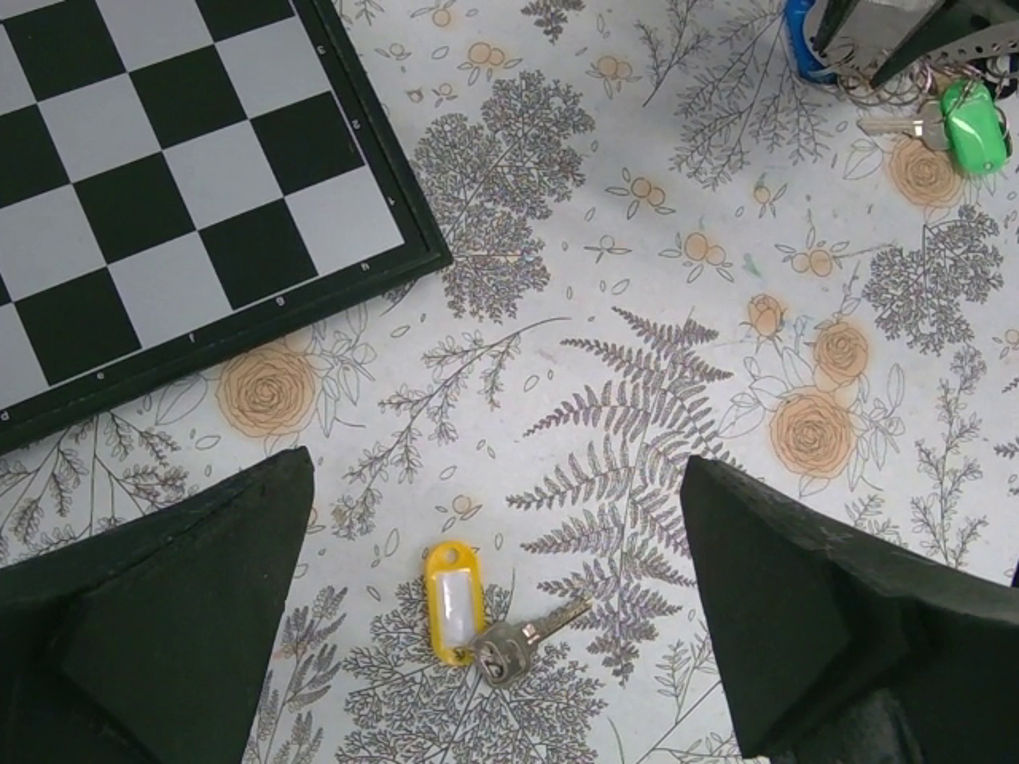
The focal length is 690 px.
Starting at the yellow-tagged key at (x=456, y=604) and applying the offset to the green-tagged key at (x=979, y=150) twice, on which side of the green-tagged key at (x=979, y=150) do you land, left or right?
right

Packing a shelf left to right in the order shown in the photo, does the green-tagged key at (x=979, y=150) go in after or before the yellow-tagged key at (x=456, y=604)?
after

